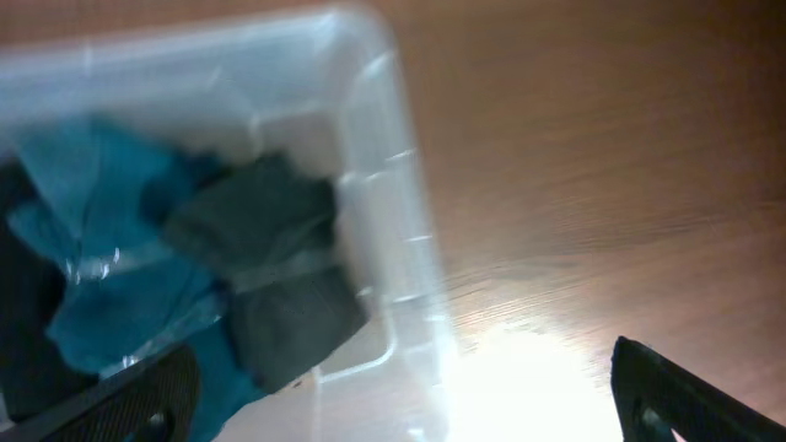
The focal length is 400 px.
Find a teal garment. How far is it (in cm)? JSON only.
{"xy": [111, 177], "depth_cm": 25.6}
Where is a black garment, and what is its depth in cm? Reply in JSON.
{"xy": [252, 227], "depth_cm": 26.8}
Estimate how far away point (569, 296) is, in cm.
41.8
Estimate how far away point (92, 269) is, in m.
0.259
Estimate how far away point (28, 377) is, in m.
0.267
